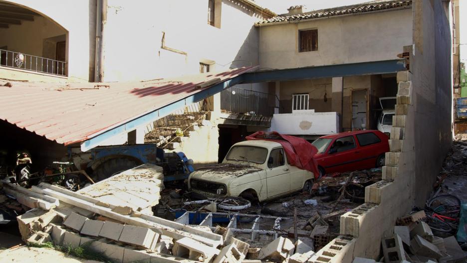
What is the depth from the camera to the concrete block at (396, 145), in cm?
757.0
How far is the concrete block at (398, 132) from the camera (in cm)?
766.0
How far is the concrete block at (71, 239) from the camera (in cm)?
573.4
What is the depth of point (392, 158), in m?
7.426
